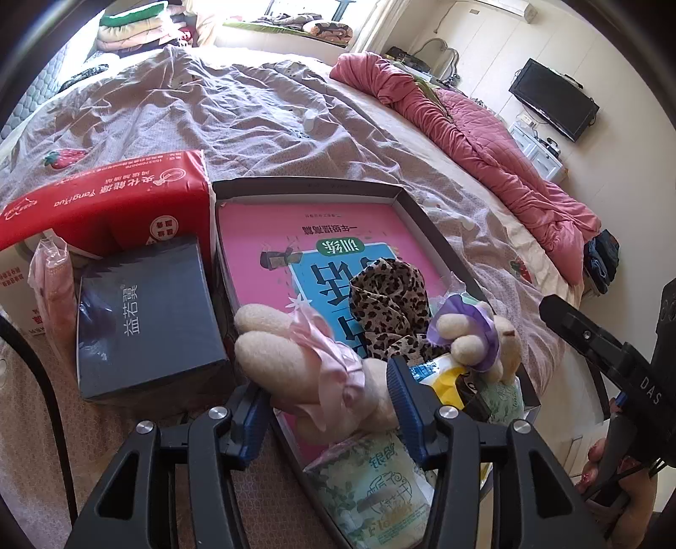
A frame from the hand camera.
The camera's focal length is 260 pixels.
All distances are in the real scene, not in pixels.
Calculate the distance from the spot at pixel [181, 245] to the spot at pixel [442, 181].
Looks like 44.0 cm.
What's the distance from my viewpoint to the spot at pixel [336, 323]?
The depth is 18.7 cm.
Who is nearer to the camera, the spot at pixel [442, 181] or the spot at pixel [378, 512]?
The spot at pixel [378, 512] is nearer.
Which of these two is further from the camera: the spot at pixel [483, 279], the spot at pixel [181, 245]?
Probably the spot at pixel [483, 279].
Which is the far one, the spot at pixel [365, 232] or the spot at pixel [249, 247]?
The farther one is the spot at pixel [365, 232].
